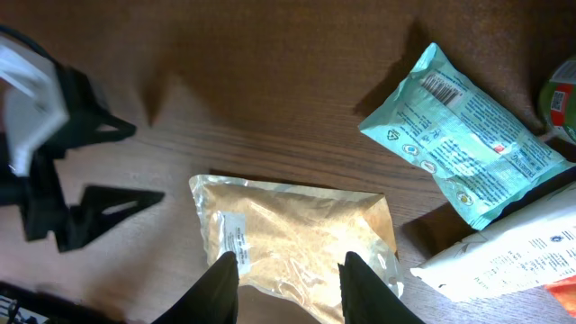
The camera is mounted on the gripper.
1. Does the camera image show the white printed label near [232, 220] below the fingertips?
No
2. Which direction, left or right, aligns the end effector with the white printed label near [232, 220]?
Left
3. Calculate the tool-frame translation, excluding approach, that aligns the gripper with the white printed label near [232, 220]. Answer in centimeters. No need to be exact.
Left by 6 centimeters and down by 12 centimeters
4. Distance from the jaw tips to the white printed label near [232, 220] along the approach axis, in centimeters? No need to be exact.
Approx. 19 centimeters
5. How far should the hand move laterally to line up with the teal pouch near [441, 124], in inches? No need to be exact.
Right by 4 inches
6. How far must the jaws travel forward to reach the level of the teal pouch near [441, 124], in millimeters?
Approx. 125 millimeters
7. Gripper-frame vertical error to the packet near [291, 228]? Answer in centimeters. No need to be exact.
Down by 11 centimeters
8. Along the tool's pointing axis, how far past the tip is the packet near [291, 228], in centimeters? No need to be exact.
Approx. 17 centimeters
